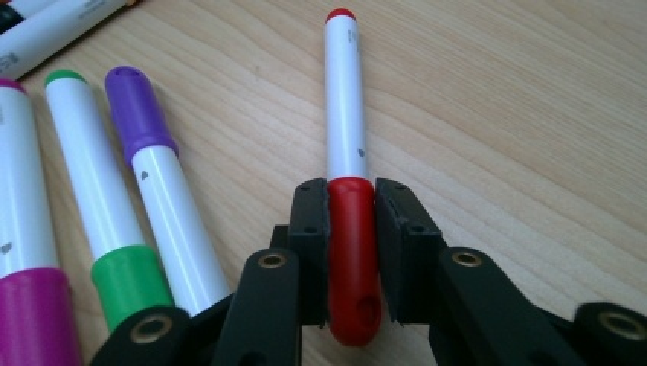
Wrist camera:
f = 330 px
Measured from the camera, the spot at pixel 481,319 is 0.052 meters away.
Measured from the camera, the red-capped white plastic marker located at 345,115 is 0.105 meters away.
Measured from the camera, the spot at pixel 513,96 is 0.142 meters away.
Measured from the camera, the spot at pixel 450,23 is 0.165 meters away.
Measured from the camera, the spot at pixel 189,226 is 0.104 meters away.
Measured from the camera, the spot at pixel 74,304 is 0.103 meters away.
